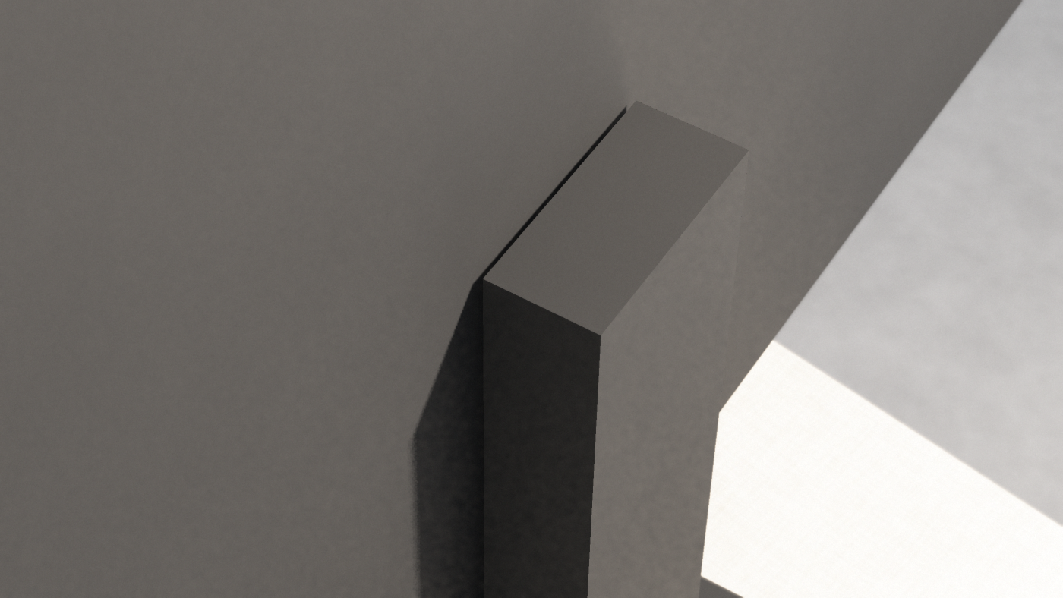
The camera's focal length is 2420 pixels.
The distance between the lens and point (921, 232) is 208.9 cm.
Measured from the camera, point (372, 385) is 42.0 cm away.
The range from the camera to point (900, 141) is 67.4 cm.
The estimated depth of point (714, 131) from the camera is 52.6 cm.
Relative to the camera, point (921, 147) is deeper than point (263, 12) by 182.4 cm.
Along the camera's viewing axis, point (957, 485) is 76.0 cm out.
